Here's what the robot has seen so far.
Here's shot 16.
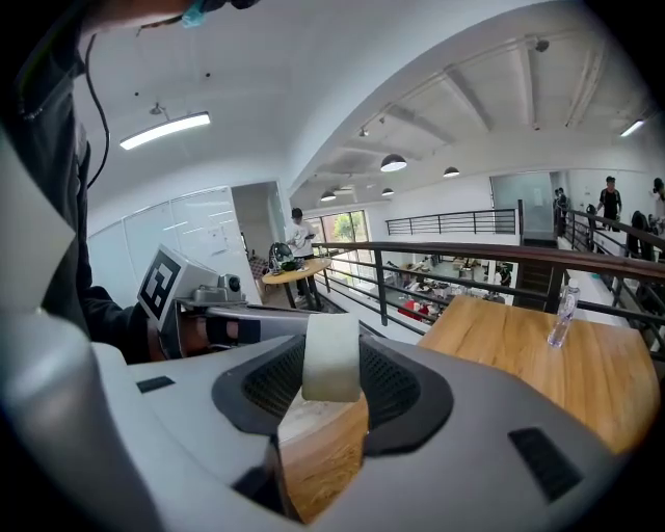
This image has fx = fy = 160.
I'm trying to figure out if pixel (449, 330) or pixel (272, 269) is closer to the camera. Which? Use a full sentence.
Between pixel (449, 330) and pixel (272, 269), the one that comes first in depth is pixel (449, 330).
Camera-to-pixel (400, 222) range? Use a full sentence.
The depth at pixel (400, 222) is 24.8ft.
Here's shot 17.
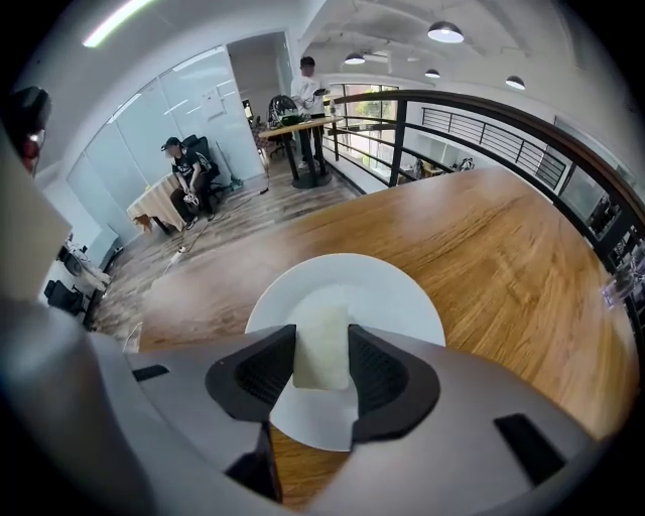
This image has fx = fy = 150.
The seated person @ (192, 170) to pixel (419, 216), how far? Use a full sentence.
The vector from the seated person @ (192, 170) to pixel (419, 216) has a length of 8.4ft.
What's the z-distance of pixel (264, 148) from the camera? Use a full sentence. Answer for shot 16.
The z-distance from the camera to pixel (264, 148) is 8.4ft.
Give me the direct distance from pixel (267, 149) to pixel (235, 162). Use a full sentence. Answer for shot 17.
The direct distance between pixel (267, 149) and pixel (235, 162) works out to 5.5ft.
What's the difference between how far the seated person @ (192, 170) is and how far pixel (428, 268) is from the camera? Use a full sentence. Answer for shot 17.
The depth offset of the seated person @ (192, 170) relative to pixel (428, 268) is 4.6ft.
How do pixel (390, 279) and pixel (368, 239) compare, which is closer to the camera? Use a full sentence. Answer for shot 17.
Between pixel (390, 279) and pixel (368, 239), the lens is nearest to pixel (390, 279).
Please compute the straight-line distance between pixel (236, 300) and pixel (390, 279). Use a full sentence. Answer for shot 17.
Pixel (236, 300) and pixel (390, 279) are 0.5ft apart.
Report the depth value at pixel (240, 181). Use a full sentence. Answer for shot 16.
As far as I can tell, pixel (240, 181) is 8.1ft from the camera.
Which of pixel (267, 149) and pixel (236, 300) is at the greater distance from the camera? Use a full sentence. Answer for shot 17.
Comparing how far pixel (267, 149) and pixel (236, 300) are from the camera, the farther is pixel (267, 149).
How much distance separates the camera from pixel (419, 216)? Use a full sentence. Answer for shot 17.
The z-distance from the camera to pixel (419, 216) is 0.6ft.
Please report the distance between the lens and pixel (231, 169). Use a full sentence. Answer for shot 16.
In camera coordinates, pixel (231, 169) has a depth of 7.7ft.
